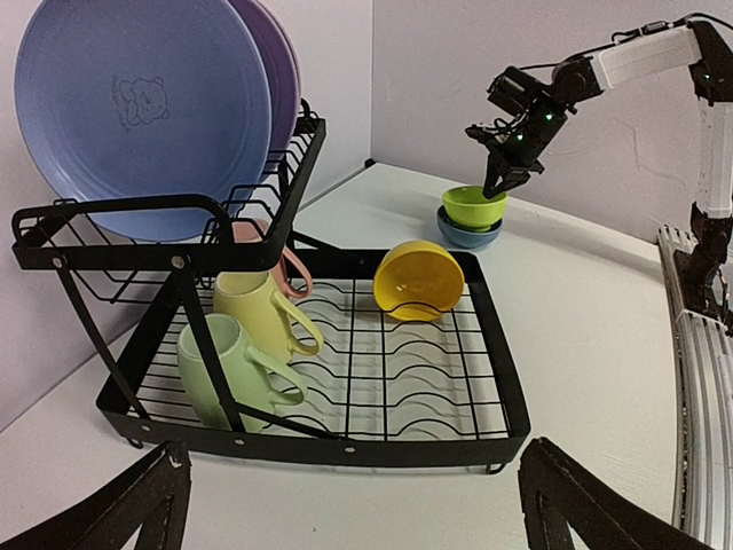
**Question:** Sharing only one half of the picture, right or left, which half would mostly leave out the blue plate at (x=143, y=94)?
**Answer:** right

**Question:** Should the operator aim the camera further left or right to push the green mug out of the frame sooner?
**Answer:** right

**Question:** If I nudge the green mug horizontally to increase its separation from the gripper, does it move left or right?
**Answer:** left

**Question:** Which side edge, left or right, could the blue plate at (x=143, y=94) reach with the shorter sideways trip?
**Answer:** left

